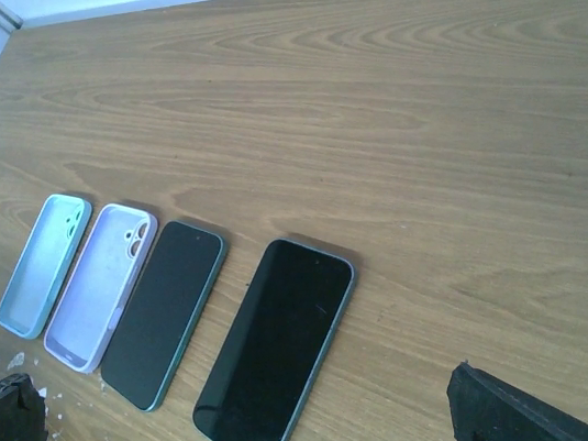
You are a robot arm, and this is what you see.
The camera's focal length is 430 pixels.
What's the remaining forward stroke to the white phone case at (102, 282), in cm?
27.3cm from the fingertips.
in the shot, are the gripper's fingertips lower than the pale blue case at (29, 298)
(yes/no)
Yes.
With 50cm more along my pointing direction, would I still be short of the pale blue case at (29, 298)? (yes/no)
No.
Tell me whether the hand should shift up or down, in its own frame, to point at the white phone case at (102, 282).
It's down in the gripper's frame.
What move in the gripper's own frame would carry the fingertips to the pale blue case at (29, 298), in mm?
It's 227mm to the left, 174mm down and 308mm forward in the gripper's frame.
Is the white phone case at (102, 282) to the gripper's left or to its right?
That's left.
